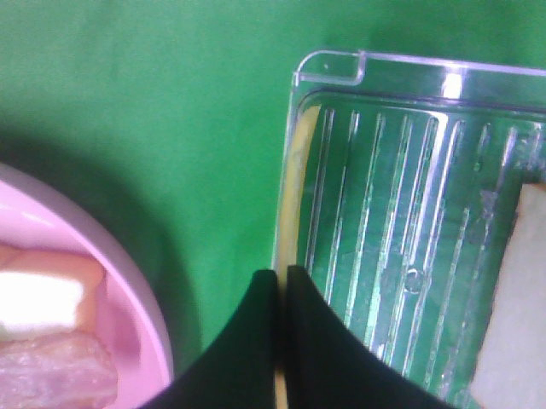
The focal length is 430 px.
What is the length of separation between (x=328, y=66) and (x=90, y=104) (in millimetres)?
108

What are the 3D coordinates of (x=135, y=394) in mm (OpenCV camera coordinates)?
(-70, 104, 219)

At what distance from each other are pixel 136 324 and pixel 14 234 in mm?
70

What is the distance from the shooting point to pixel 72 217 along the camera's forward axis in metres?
0.167

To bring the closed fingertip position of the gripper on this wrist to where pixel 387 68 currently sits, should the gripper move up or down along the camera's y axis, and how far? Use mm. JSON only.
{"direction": "up", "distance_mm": 73}

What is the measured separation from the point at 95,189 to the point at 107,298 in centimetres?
5.3

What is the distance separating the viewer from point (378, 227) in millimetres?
199

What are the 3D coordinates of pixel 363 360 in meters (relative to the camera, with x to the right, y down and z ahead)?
(0.015, 0.029, 0.074)

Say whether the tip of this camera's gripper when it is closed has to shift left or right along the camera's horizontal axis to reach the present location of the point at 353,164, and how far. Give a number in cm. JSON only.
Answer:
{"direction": "right", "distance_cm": 3.6}

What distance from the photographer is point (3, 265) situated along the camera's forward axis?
0.602 ft

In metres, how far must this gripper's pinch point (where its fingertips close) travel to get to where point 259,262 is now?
0.086

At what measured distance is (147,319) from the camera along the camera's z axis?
0.572 ft

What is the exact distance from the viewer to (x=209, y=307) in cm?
21.4

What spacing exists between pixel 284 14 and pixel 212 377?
0.148 meters

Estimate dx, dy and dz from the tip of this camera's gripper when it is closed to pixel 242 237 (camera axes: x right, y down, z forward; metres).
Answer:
(-0.015, -0.009, 0.083)

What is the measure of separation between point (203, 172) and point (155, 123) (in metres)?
0.030

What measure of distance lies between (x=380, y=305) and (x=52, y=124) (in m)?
0.174

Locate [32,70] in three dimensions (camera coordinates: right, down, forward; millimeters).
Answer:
(-103, -51, 185)

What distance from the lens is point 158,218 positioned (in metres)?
0.202

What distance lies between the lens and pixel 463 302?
0.682 ft

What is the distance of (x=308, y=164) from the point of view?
191mm

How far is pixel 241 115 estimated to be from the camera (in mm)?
187
